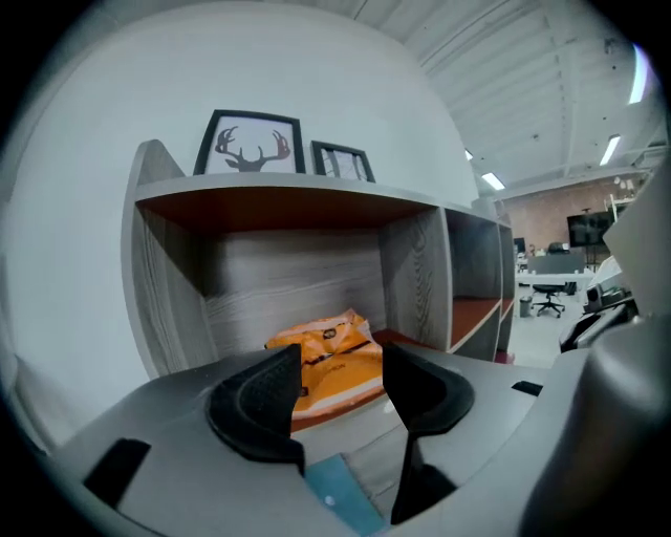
1. At what distance from the camera does the spot at (x=452, y=346) appear (inches)?
7.8 in
2. the pack at (x=329, y=361) vs the spot at (x=282, y=371), which is further away
the pack at (x=329, y=361)
3. Check whether the distance from the camera to the spot at (x=317, y=177) is below 6 in. (yes/no)
yes
4. Looking at this photo, what's the depth of the spot at (x=393, y=210) (inches)?
7.4 in
